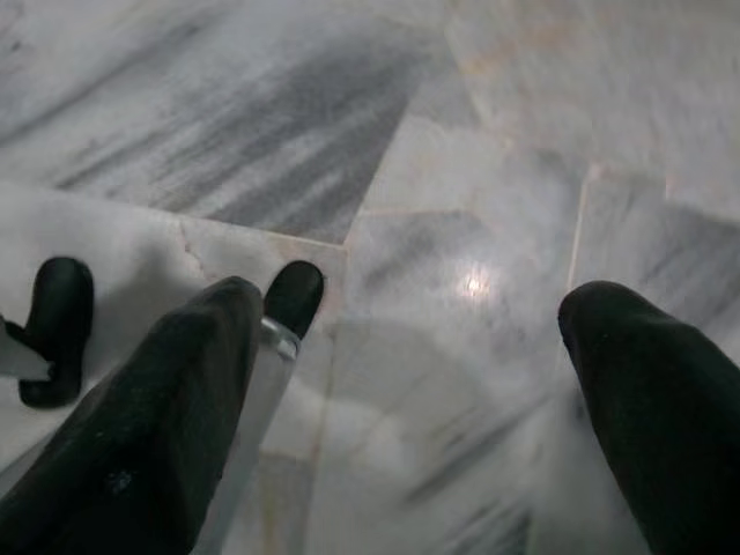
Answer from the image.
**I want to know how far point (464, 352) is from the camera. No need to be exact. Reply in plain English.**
Around 64 centimeters.

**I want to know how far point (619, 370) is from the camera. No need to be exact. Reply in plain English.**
Around 8 centimeters.

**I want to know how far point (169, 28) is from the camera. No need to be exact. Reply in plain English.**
Around 61 centimeters.

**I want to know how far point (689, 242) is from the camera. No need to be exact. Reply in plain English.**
Around 67 centimeters.

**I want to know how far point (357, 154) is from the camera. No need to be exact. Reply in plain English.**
Around 62 centimeters.

